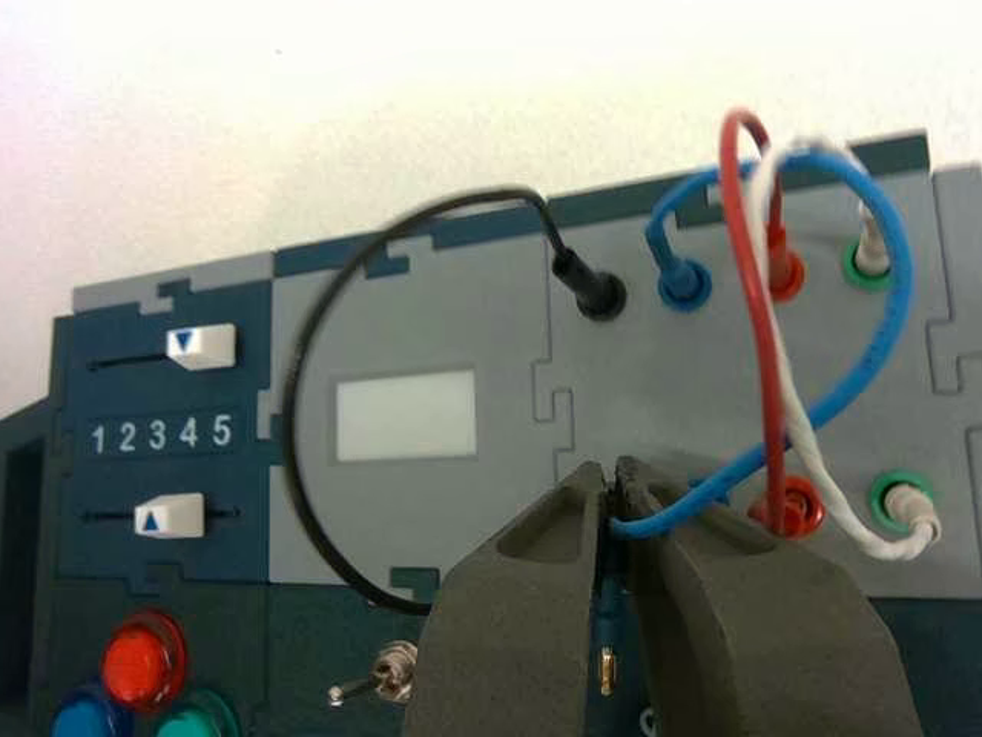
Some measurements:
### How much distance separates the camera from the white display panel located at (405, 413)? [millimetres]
197 millimetres

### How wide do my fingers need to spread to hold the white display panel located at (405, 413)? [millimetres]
25 millimetres

